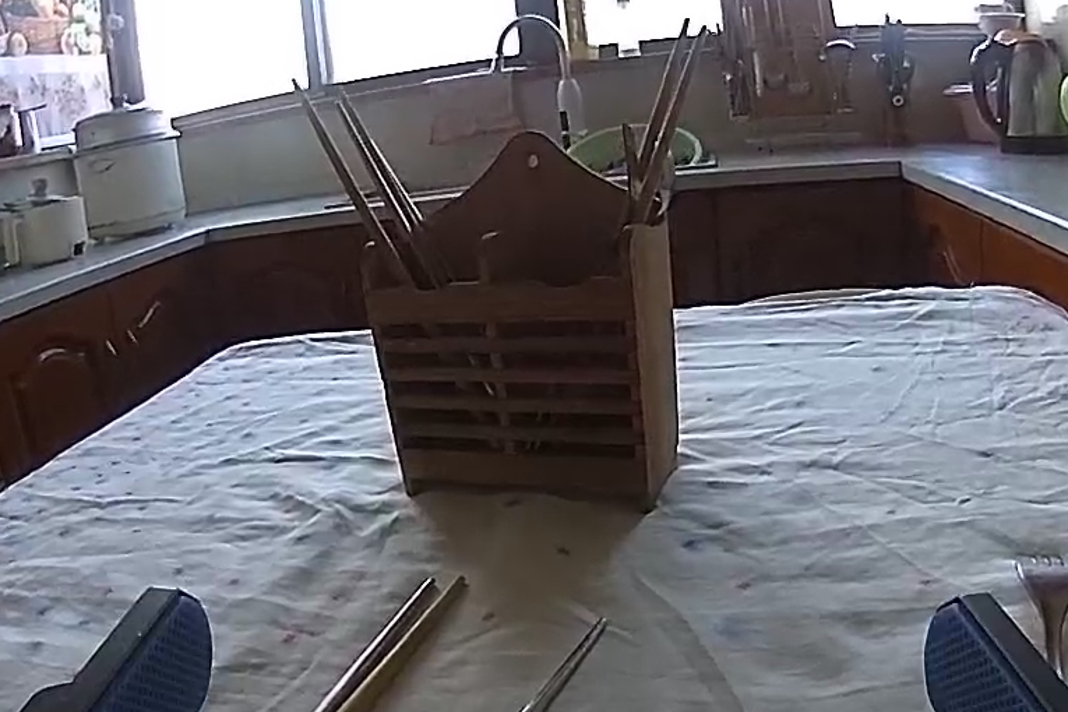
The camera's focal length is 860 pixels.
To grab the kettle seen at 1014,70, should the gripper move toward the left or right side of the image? right
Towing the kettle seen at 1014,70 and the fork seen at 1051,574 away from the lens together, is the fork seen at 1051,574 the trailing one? yes
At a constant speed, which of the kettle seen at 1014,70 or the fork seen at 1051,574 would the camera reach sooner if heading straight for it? the fork
